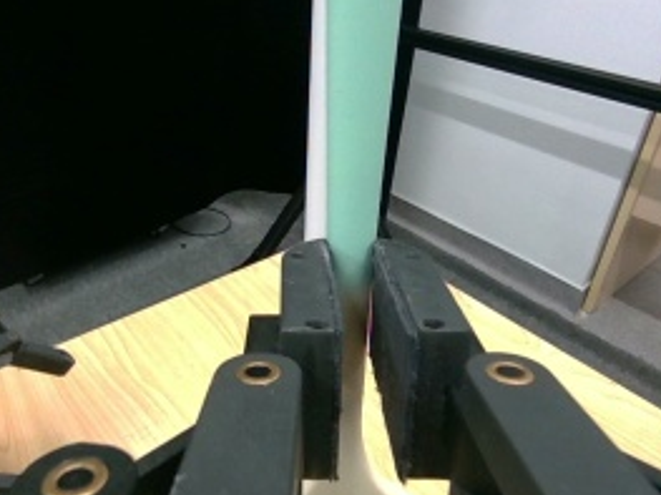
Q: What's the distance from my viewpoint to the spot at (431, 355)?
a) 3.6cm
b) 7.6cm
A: b
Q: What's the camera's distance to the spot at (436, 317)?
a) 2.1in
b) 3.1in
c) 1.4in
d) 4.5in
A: b
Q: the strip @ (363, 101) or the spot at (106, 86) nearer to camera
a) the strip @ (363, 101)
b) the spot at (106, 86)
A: a
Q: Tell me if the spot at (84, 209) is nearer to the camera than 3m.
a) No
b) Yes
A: b
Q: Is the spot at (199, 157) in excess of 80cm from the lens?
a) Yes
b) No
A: a
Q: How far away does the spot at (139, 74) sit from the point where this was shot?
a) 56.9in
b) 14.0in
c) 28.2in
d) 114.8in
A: a
